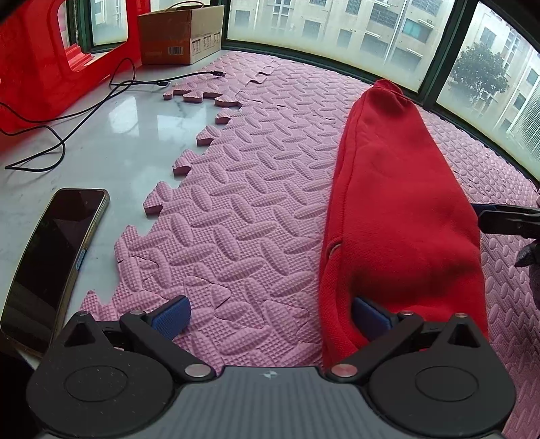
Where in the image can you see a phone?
(51,263)

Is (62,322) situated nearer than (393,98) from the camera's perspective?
Yes

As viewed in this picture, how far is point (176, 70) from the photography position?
0.420 m

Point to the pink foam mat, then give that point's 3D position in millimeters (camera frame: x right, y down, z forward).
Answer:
[257, 202], at (-12, -31, 218)

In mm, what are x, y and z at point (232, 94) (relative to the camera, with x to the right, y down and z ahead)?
(-61, -224, 344)

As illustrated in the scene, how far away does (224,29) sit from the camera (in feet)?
1.692

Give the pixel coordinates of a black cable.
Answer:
(99,105)

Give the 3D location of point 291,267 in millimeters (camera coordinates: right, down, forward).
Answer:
(15, 22, 186)

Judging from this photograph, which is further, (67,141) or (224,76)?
(224,76)

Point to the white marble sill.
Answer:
(100, 151)

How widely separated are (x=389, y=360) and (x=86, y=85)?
59.2 centimetres

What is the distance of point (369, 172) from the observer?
0.222 meters

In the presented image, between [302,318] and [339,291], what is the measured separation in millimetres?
37

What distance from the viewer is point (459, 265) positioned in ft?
0.531

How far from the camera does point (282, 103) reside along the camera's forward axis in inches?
13.57

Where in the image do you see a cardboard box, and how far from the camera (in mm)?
[179,33], 379 mm

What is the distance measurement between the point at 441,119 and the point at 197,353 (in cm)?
71.4

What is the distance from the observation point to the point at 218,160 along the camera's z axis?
0.246 metres

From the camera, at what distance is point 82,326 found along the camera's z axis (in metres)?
0.076

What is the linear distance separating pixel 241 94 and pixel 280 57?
0.299 m

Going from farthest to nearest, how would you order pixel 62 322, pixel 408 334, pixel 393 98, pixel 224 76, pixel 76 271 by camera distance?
pixel 224 76 → pixel 393 98 → pixel 76 271 → pixel 62 322 → pixel 408 334

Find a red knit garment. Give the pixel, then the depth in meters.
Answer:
[399,209], 0.191 meters

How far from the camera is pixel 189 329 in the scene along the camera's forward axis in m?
0.147
